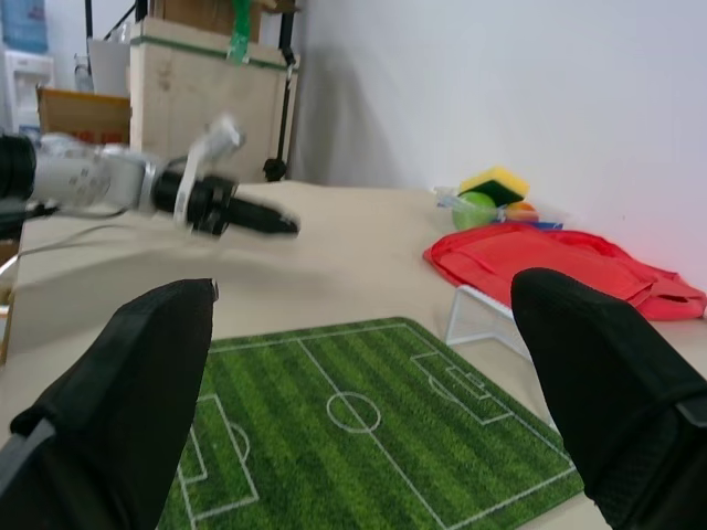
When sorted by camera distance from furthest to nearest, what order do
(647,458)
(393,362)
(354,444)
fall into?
(393,362)
(354,444)
(647,458)

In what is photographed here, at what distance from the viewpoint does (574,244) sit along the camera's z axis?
2.165ft

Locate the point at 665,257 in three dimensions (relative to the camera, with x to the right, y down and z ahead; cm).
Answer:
(47.2, -0.9, 63.7)

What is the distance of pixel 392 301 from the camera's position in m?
0.43

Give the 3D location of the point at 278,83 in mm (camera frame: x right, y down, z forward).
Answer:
(-215, -564, 1353)

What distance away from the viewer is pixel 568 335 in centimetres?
7.8

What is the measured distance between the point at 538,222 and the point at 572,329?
0.68 meters

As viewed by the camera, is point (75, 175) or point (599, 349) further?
point (75, 175)

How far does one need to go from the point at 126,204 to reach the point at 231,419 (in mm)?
281

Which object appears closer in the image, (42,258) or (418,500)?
(418,500)

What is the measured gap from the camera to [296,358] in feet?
1.02

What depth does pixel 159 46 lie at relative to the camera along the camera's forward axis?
3.800 ft

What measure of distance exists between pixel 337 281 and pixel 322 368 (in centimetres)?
16.2

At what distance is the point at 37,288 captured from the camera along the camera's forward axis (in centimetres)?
34.5

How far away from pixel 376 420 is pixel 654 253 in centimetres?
60.0

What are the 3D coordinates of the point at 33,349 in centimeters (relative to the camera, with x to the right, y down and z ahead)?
(-20.0, 5.5, 27.4)

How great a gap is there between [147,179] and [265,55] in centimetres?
103.4

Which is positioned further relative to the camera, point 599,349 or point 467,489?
point 467,489

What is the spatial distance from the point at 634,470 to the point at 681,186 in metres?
0.72

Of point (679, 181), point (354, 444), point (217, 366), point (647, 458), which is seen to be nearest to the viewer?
point (647, 458)

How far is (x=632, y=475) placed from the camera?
0.06 m

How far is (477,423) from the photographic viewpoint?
27.3 cm

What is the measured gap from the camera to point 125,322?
0.230 feet
